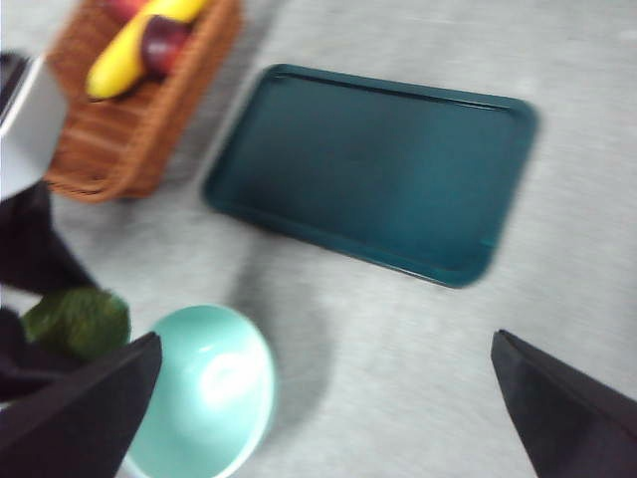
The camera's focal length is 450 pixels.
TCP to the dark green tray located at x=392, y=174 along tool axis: 26.9 cm
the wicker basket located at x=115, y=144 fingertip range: 44.1 cm
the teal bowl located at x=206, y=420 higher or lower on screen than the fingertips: lower
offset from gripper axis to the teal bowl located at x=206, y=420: 9.4 cm left; 18.7 cm down
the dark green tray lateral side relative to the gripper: right
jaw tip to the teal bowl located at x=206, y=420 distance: 27.0 cm
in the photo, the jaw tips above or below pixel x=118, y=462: above
